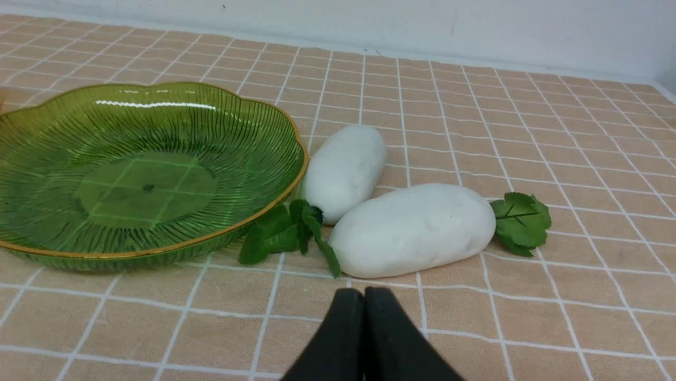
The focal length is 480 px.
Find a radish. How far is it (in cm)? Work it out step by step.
Pixel: (419, 228)
Edges: (402, 189), (422, 269)
Apparent size = sqrt((422 - 402)^2 + (269 - 189)^2) = 82 px
Real size ≈ 5.4 cm
Distance from the camera = focal length * real size / apparent size = 480 * 5.4 / 82 = 31.6 cm
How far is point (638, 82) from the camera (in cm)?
62.4
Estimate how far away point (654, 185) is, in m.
0.431
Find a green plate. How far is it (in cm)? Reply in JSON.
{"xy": [144, 168], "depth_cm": 37.9}
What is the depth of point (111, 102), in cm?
41.4
